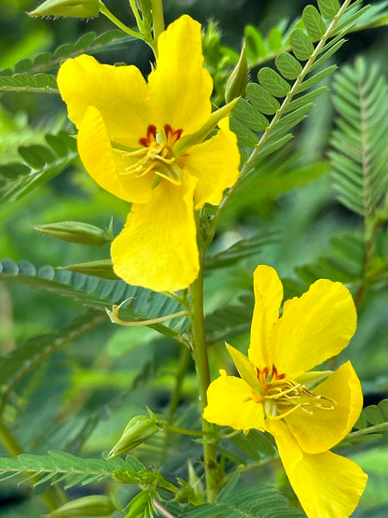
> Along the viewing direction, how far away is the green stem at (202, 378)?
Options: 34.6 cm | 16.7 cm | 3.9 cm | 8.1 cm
16.7 cm
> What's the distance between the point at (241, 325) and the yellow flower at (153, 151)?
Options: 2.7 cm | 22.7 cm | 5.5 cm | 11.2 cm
5.5 cm
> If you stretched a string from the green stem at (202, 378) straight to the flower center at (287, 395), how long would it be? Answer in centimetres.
1.4 cm
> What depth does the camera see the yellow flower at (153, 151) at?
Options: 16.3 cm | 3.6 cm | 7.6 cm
16.3 cm
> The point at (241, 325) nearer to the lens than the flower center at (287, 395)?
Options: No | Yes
No
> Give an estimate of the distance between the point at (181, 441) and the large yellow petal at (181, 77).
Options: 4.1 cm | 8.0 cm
8.0 cm
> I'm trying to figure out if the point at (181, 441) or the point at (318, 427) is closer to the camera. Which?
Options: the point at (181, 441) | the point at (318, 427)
the point at (318, 427)
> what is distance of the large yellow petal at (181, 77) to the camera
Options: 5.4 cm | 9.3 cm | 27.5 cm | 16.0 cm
16.0 cm
